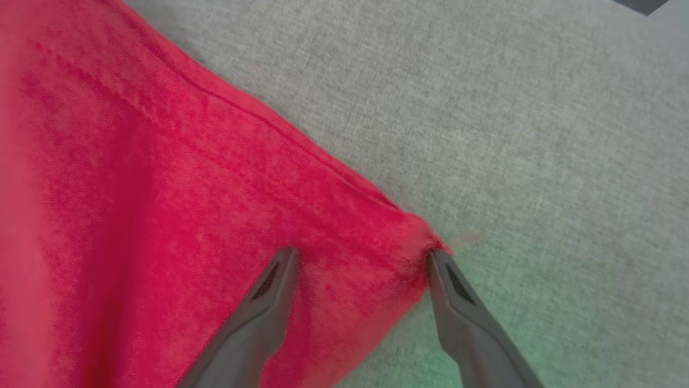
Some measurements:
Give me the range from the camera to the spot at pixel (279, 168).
10.8 centimetres
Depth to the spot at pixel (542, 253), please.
11.3 centimetres
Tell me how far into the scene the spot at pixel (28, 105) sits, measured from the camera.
11.0 centimetres
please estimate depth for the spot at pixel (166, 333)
10.1 centimetres
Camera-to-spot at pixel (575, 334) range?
10.9 centimetres
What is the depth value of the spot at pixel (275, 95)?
11.5 centimetres
